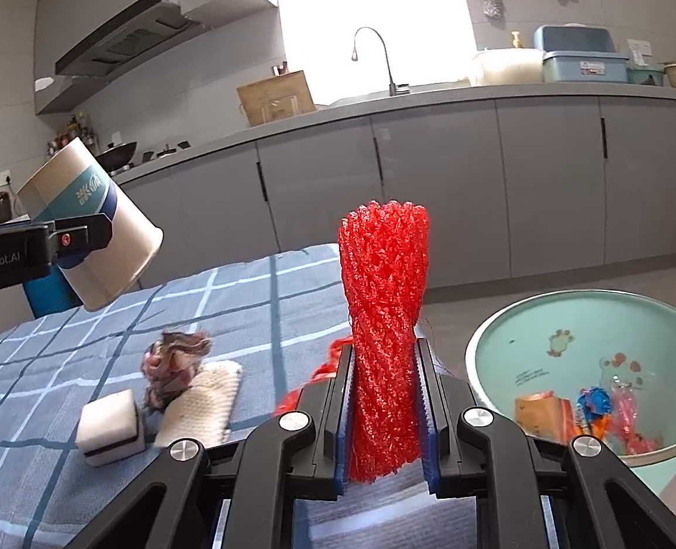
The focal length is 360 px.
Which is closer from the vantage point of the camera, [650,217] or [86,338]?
[86,338]

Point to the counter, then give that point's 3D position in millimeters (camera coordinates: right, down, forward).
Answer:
(244, 300), at (-121, 33, 457)

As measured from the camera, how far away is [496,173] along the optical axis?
1.096m

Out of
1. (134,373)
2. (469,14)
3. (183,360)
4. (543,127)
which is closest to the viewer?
(183,360)

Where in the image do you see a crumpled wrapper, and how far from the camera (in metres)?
[174, 358], 0.248 metres

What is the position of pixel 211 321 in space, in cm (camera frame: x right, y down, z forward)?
(-15.3, 5.7, 41.5)

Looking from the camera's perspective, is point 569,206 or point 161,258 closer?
point 569,206

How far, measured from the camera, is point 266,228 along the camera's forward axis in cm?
134.4

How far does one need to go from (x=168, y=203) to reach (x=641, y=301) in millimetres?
1556

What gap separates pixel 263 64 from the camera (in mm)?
1611

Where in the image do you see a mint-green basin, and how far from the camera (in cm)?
(598, 323), 28.9 cm

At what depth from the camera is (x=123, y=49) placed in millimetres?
1529

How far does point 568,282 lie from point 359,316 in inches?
54.21

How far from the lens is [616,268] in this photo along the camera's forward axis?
1.113m

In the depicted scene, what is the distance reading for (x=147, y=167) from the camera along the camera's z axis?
1.349 meters

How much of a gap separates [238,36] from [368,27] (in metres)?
0.761

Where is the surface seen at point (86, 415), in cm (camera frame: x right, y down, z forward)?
(-20.7, 11.4, 22.4)

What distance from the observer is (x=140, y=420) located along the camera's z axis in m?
0.241

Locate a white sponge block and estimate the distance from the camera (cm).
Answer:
(113, 425), 21.2 cm

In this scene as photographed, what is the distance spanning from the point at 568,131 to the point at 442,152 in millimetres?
461

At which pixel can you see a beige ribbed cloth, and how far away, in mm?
(203, 405), 238 mm

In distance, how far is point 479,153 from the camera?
108.3 cm
